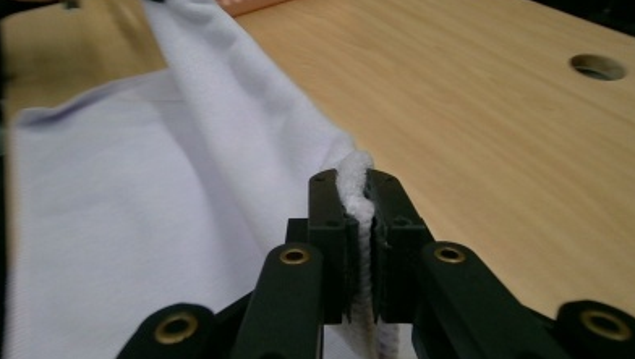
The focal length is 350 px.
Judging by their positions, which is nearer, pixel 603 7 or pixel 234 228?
pixel 234 228

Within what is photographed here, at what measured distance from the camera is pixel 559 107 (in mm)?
309

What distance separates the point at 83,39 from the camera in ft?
1.461

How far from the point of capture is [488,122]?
0.301m

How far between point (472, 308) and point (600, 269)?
0.216 meters

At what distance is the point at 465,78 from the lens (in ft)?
1.135

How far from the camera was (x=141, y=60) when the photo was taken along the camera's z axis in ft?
1.320

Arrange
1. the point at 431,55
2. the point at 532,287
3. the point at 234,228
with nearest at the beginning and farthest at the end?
the point at 532,287
the point at 234,228
the point at 431,55

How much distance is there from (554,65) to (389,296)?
38.3 centimetres

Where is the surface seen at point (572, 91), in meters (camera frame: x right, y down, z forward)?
(0.239, -0.083, 0.324)

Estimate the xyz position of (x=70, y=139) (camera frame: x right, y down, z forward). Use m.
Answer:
(-0.222, -0.036, 0.316)

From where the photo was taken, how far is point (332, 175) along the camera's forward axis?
0.109 m

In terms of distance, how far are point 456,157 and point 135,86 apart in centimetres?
32.3

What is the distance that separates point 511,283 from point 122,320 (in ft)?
0.751

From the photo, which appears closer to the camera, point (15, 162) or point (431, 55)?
point (15, 162)

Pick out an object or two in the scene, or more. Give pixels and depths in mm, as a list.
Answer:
- towel [125, 223]: 250 mm

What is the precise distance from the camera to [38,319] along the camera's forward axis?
208 millimetres

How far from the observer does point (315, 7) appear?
473mm
